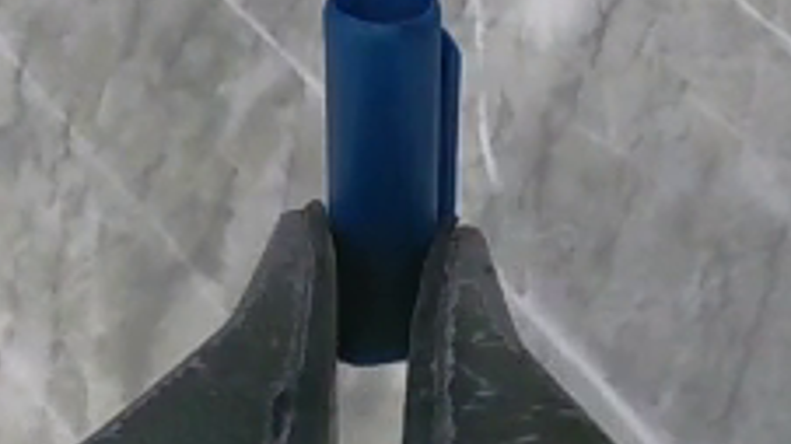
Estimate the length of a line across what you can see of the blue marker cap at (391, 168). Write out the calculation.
Physical size: about 1.2 cm
Endpoints: (327, 170), (453, 167)
Apparent size = sqrt((453 - 327)^2 + (170 - 167)^2) = 126 px
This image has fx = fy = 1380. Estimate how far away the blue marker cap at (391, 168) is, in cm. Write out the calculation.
Distance = focal length * physical size / apparent size = 1380 * 1.2 / 126 = 13.1 cm
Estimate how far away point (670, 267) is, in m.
0.262
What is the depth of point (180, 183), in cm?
25.7
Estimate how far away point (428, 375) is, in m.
0.101
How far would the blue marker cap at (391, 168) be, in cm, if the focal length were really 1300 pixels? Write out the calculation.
Distance = focal length * physical size / apparent size = 1300 * 1.2 / 126 = 12.4 cm
